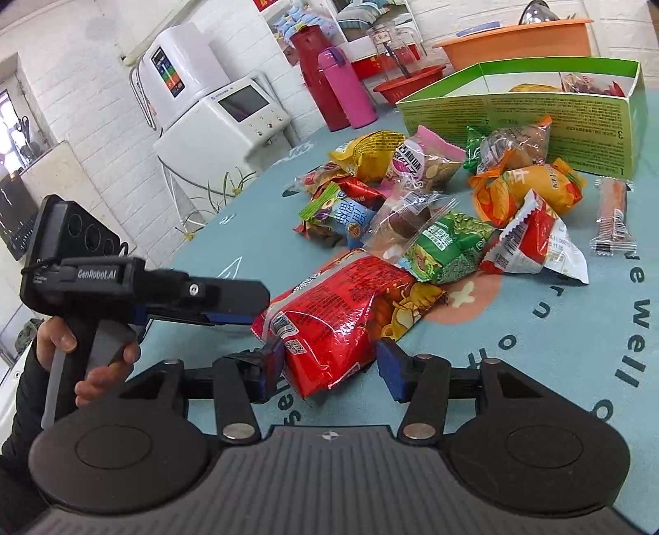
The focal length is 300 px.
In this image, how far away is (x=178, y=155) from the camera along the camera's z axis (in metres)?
0.914

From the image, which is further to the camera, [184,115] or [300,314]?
[184,115]

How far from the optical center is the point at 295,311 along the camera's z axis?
15.2cm

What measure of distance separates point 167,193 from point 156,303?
1.122m

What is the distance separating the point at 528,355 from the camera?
119mm

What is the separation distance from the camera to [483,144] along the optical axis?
209 millimetres

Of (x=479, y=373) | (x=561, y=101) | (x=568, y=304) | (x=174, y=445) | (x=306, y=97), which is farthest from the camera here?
(x=306, y=97)

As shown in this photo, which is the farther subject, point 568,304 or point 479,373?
point 568,304

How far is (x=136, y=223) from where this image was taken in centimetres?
96.7

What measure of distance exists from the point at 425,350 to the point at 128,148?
123.0cm

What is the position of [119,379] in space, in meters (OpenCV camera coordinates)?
(-0.147, 0.078, 0.164)

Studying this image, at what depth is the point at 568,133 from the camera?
0.173m

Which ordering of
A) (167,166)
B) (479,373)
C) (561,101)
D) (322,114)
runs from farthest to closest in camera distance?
(167,166) > (322,114) > (561,101) > (479,373)

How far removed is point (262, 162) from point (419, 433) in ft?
2.964

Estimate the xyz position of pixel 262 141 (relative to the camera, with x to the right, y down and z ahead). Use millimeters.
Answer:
(-197, -359, 812)

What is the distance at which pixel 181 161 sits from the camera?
929 mm

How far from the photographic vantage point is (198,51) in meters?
0.701

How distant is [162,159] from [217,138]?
0.346m

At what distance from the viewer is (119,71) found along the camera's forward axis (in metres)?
0.834

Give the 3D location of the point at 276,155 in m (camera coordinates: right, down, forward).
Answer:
(-0.174, -0.347, 0.903)

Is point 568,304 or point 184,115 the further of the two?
point 184,115

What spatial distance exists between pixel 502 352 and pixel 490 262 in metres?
0.057

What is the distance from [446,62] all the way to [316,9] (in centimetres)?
36.9
